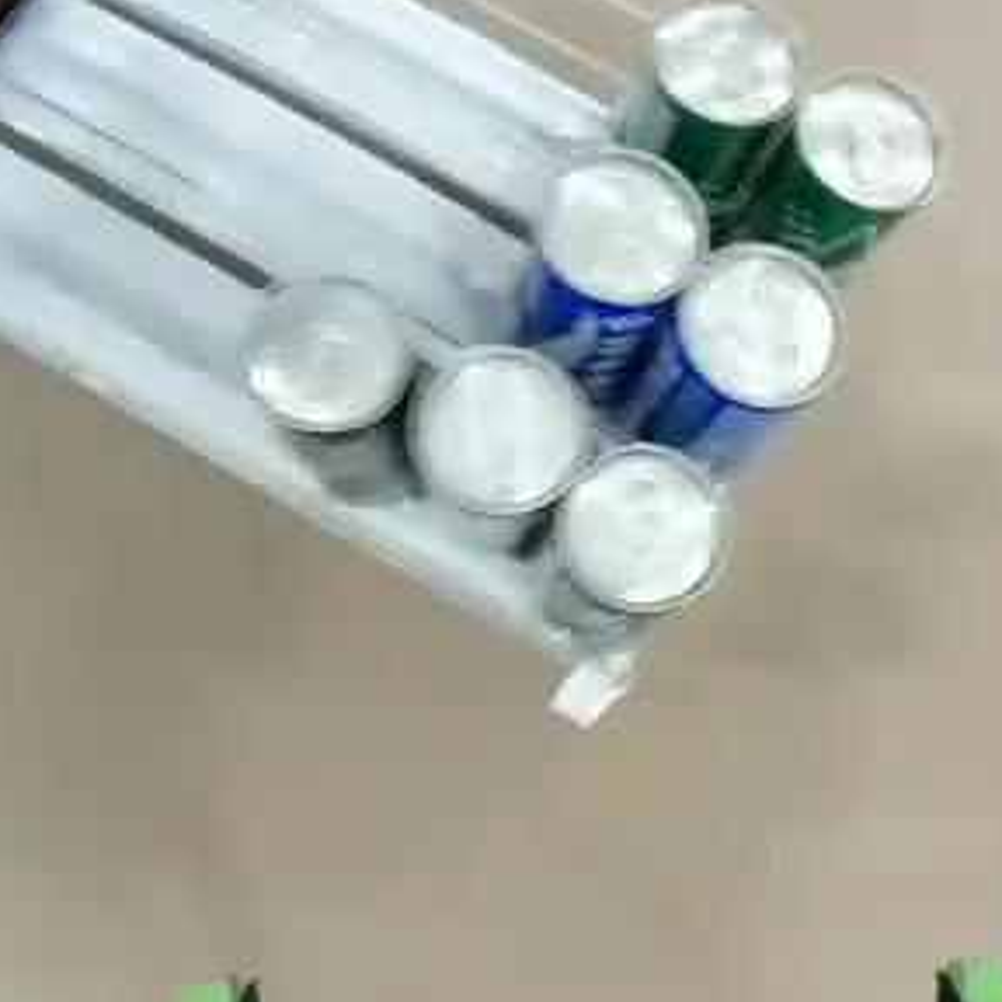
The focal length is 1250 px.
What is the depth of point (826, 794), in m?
0.510
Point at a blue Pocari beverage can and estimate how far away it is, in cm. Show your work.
Position in the image: (617, 255)
Edge pixels: (532, 233), (671, 306)
Apparent size = √((671 - 532)² + (306 - 233)²) = 157 px
Physical size ≈ 4.7 cm
Distance = focal length · physical size / apparent size = 1250 · 4.7 / 157 = 37.4 cm
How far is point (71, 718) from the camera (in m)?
0.469
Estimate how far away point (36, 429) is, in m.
0.475
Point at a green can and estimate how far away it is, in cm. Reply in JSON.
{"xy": [718, 88], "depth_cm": 37.9}
